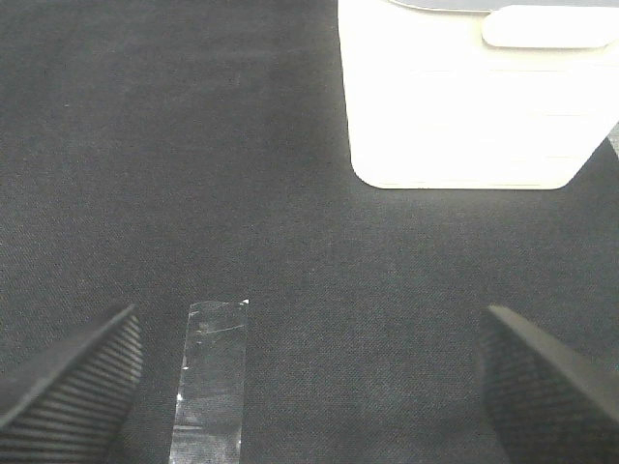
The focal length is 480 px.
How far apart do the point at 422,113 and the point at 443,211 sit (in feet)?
0.36

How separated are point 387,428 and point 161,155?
321 mm

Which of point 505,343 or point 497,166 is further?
point 497,166

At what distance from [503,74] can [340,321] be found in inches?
8.38

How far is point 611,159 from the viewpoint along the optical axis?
1.611ft

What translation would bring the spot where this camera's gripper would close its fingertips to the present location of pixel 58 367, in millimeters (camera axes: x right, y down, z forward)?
(-44, -5, -35)

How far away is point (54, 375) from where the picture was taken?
8.3 cm

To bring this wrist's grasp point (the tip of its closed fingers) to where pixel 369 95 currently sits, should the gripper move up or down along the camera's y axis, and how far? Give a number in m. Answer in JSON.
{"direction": "up", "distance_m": 0.124}

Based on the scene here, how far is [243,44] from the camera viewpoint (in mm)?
596

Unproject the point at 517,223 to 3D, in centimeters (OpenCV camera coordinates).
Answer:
(18.7, 0.8, 43.7)

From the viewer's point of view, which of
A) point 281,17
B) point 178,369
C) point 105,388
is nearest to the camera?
point 105,388

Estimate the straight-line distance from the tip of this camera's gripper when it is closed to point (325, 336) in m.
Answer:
0.25

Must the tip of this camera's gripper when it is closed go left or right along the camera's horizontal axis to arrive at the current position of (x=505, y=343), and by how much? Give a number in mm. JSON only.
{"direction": "right", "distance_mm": 42}

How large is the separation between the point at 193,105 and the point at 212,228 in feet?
0.55

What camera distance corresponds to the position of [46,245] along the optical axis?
40.9 centimetres

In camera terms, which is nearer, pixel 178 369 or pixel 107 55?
pixel 178 369

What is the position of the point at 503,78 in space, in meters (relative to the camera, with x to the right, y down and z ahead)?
(0.135, -0.095, 0.340)

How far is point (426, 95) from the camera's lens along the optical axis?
355mm

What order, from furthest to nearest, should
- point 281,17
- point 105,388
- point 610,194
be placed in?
point 281,17 → point 610,194 → point 105,388

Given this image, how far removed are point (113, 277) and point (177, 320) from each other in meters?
0.07

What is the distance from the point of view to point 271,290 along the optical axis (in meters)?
0.39

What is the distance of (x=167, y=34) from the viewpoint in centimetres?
60.4

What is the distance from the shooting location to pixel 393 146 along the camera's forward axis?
1.333 feet

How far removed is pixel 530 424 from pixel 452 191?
1.239ft

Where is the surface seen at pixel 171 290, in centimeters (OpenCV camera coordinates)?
(-11.0, 6.0, 38.6)

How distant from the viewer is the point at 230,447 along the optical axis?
0.32 m

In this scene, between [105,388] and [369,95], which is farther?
[369,95]
